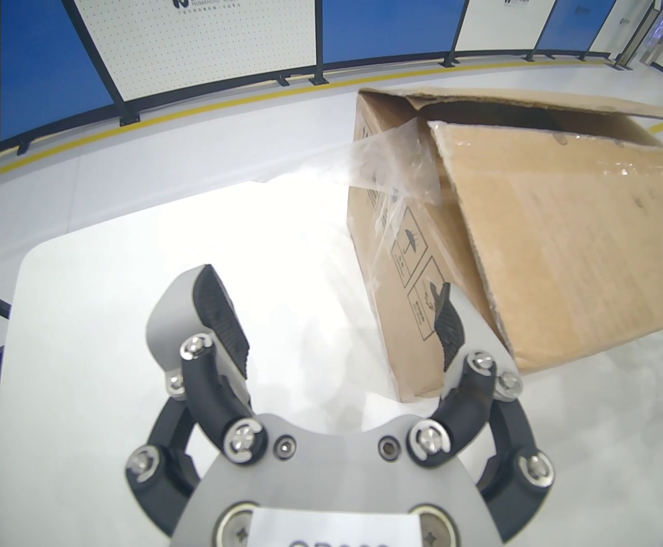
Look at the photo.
How far off is pixel (100,164) from whoever took this picture? Answer: 139.8 centimetres
Hey, which is nearer the camera, pixel (338,422) or pixel (511,464)? Answer: Pixel (511,464)
Please report the distance between the lens and pixel (206,19). Answer: 145.6 centimetres
Quick one: pixel (125,91) or pixel (110,438), which is farther out from the camera? Answer: Pixel (125,91)
Camera distance of pixel (148,420)? Answer: 21.4 centimetres
